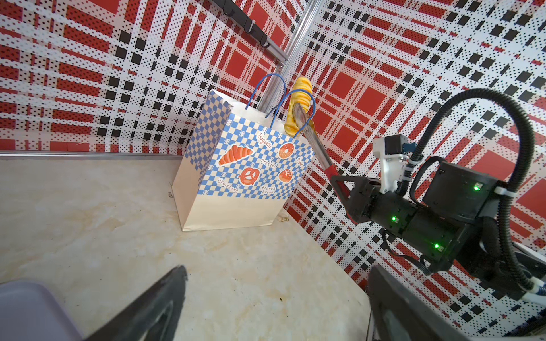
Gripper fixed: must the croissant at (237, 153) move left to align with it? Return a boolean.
false

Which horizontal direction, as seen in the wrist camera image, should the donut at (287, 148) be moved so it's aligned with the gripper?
left

